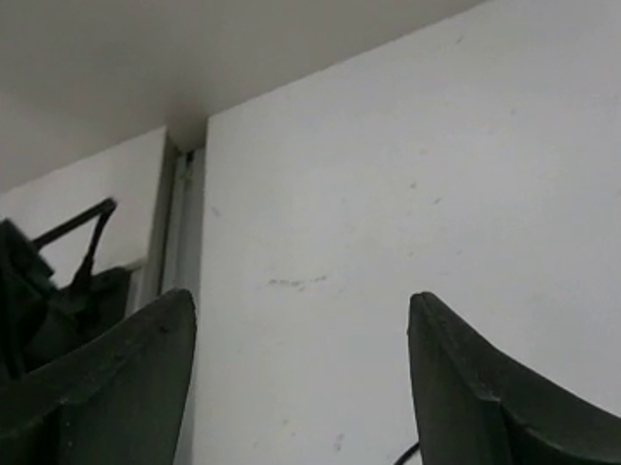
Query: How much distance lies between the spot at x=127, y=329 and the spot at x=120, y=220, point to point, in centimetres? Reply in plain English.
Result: As the crow flies, the spot at x=127, y=329 to the spot at x=120, y=220 is 46.6 cm.
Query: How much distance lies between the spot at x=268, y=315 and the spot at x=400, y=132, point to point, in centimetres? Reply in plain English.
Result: As the crow flies, the spot at x=268, y=315 to the spot at x=400, y=132 is 17.9 cm.
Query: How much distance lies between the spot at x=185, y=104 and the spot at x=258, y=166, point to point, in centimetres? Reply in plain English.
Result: As the crow flies, the spot at x=185, y=104 to the spot at x=258, y=166 is 13.1 cm.
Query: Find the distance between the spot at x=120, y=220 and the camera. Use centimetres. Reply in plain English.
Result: The distance from the camera to the spot at x=120, y=220 is 56.5 cm.
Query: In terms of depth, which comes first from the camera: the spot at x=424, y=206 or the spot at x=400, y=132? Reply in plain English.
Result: Between the spot at x=400, y=132 and the spot at x=424, y=206, the nearer to the camera turns out to be the spot at x=424, y=206.
